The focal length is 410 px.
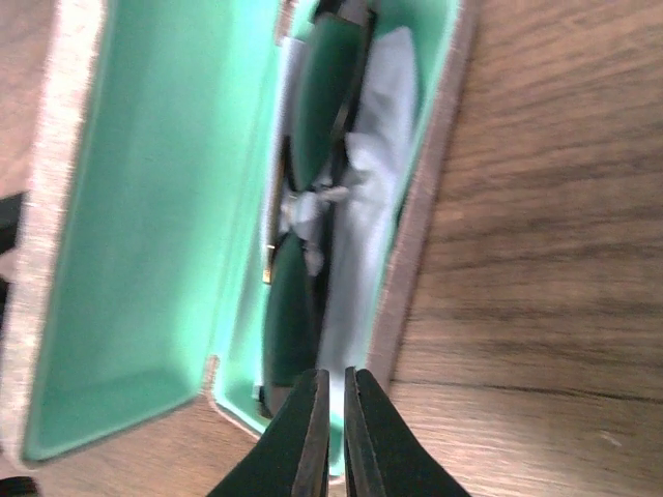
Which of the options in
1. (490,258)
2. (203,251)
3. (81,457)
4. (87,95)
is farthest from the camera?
(81,457)

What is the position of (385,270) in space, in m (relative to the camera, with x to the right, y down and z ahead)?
(0.018, 0.007, 0.128)

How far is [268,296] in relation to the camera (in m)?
0.14

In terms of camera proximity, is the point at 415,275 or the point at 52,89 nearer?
the point at 52,89

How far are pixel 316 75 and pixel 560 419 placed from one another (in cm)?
12.4

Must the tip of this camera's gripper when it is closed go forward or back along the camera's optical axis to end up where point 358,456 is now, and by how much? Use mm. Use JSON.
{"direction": "back", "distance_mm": 31}

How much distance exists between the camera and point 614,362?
0.342 feet

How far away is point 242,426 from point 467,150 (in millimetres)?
126

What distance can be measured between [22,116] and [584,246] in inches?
15.04

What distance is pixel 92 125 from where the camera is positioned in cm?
10.2

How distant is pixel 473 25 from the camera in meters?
0.13

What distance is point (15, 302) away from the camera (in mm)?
103

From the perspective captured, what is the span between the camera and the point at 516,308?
0.12 metres

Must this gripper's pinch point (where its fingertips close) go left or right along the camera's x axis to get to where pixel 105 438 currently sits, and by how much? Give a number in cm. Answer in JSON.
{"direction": "left", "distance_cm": 7.0}

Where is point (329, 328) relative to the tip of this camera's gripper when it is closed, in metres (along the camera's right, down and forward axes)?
(-0.001, -0.007, 0.044)

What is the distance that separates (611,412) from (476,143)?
0.08m

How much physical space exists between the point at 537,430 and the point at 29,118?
0.38 m

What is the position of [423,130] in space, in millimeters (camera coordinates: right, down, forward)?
(30, -37, 127)

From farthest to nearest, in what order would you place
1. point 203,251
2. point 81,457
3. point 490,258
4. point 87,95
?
point 81,457, point 203,251, point 490,258, point 87,95

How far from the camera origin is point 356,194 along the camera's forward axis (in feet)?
0.45

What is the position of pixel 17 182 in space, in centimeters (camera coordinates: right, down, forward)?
(-24.1, -5.1, 30.8)

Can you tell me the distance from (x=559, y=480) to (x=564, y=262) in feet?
0.20

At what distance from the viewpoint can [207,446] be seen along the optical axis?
0.18m

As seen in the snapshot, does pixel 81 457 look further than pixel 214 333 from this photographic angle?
Yes

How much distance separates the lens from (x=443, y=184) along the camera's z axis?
13.1 cm

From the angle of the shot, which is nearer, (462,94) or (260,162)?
(462,94)

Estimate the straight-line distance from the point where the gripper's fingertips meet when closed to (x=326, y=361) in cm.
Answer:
4.3
